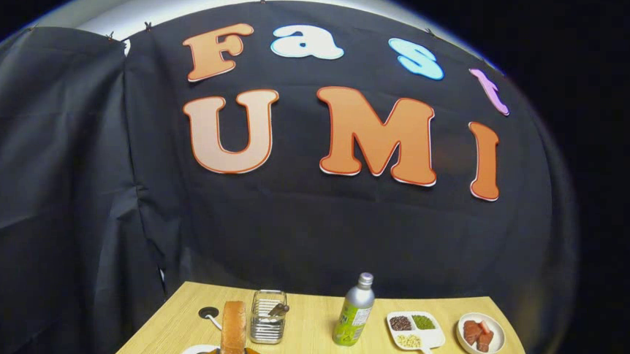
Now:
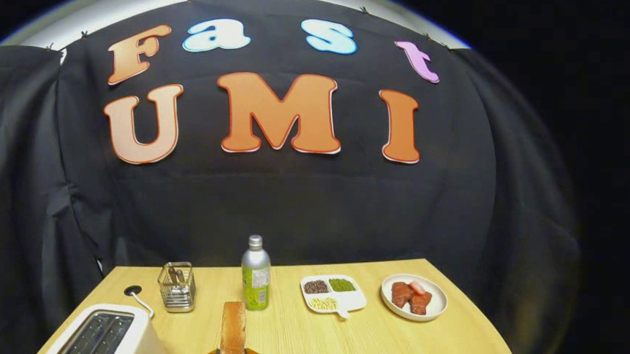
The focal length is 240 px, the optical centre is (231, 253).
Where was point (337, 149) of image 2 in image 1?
[433, 182]
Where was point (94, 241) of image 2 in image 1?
[160, 250]
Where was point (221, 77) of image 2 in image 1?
[320, 89]
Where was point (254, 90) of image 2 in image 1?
[357, 108]
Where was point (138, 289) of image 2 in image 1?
[214, 311]
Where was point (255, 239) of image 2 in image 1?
[366, 278]
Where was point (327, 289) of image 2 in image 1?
[410, 326]
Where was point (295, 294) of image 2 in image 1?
[381, 330]
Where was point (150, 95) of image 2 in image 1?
[239, 98]
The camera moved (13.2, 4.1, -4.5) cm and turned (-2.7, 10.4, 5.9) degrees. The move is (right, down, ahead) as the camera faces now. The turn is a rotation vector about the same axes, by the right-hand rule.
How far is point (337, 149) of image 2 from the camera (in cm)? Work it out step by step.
Match in image 1: (433, 182)
Lens distortion: too large to triangulate
Estimated depth ≈ 60.4 cm
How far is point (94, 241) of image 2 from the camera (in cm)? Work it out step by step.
Match in image 1: (160, 250)
Lens distortion: too large to triangulate
Estimated depth ≈ 90.0 cm
